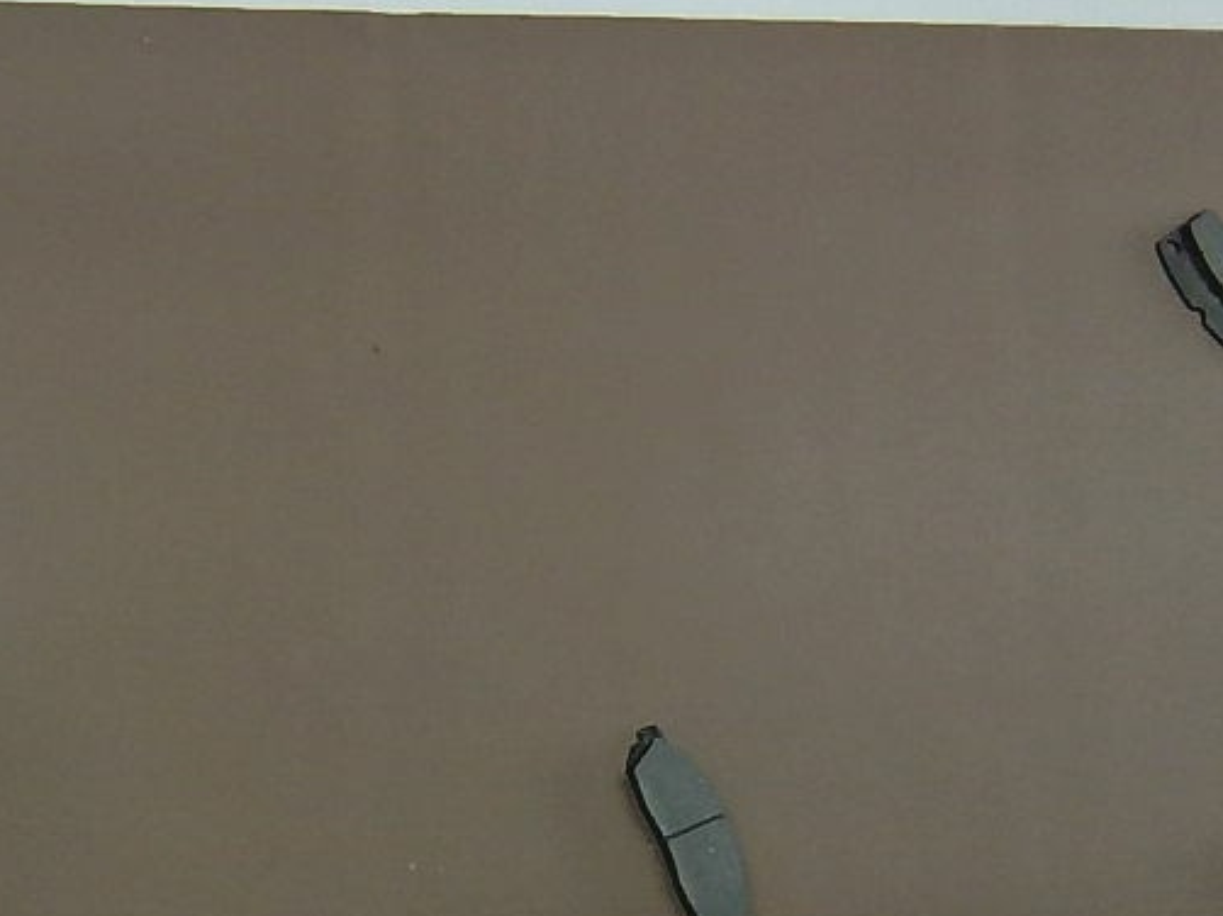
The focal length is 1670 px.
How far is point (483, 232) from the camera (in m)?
0.917
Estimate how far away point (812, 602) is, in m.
0.887
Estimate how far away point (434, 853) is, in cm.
86.4
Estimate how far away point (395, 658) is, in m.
0.885
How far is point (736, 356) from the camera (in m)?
0.900
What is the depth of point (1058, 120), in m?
0.927
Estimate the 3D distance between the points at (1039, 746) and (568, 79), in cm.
44.4
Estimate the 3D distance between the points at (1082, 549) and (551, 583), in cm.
28.5
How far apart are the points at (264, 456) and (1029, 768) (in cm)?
43.8
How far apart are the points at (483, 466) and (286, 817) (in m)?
0.215
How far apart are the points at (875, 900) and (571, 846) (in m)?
0.160
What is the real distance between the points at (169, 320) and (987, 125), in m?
0.466
